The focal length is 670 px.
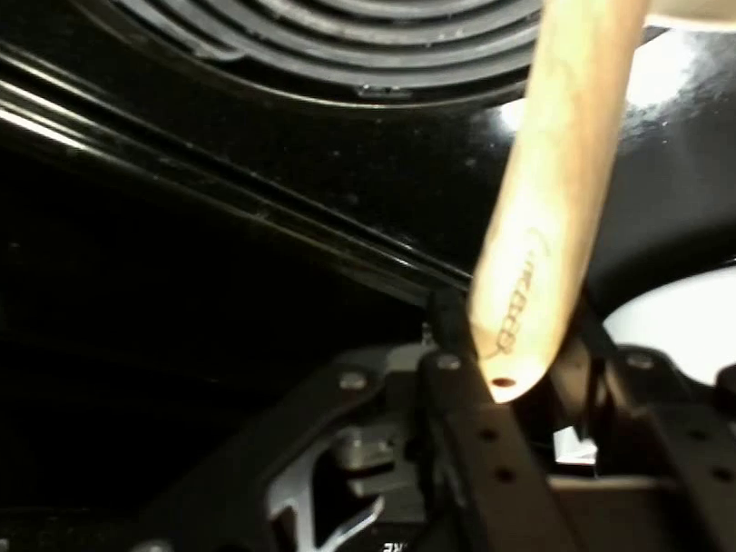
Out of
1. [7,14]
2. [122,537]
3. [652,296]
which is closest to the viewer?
[122,537]

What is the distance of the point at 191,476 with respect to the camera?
9.7 centimetres

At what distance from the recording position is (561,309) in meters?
0.15

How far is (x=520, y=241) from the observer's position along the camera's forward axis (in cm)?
14.3

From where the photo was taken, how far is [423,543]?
0.09 meters

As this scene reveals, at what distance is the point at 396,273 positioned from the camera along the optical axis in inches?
15.62

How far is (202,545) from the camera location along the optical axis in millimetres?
83

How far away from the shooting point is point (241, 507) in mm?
89

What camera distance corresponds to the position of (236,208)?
12.66 inches

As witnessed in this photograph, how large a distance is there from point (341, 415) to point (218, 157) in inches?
8.72

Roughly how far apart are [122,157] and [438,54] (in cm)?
14.1

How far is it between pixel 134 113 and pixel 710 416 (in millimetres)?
247

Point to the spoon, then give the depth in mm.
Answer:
(563, 150), 134 mm

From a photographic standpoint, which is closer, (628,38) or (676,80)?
(628,38)

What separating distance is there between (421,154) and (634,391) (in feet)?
0.68

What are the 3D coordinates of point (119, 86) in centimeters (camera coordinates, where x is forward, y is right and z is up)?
(26.1, -9.6, 7.3)

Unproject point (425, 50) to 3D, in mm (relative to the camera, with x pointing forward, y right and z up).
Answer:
(228, 20, 78)

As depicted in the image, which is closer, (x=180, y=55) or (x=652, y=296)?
(x=180, y=55)
